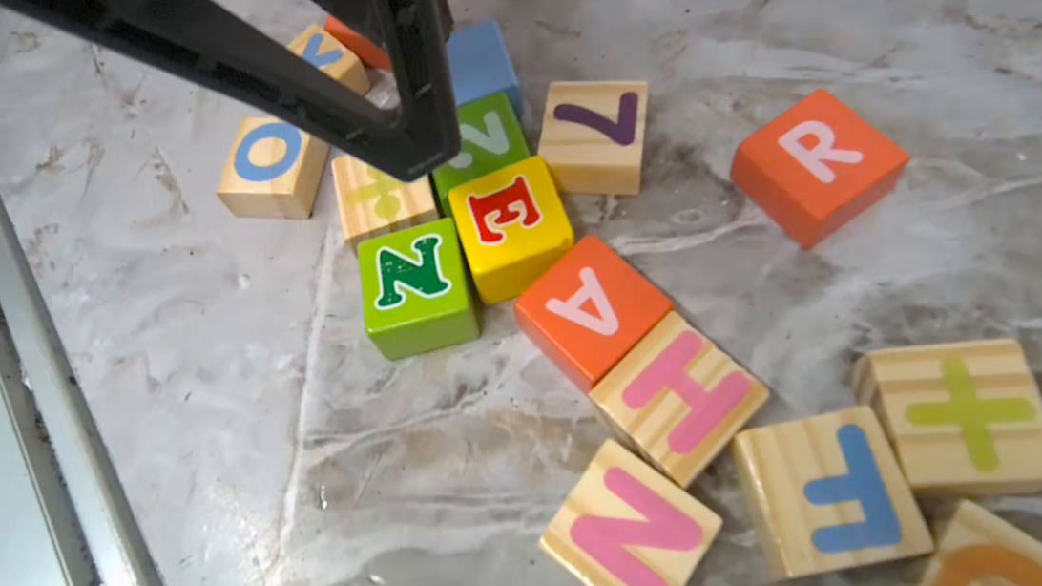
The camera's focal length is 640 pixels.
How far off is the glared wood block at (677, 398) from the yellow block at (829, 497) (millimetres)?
I'd say 36mm.
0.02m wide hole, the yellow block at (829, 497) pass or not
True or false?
false
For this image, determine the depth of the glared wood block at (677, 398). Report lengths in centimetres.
The camera is 15.2cm from the glared wood block at (677, 398).
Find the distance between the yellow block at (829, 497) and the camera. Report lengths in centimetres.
Close to 13.7cm.
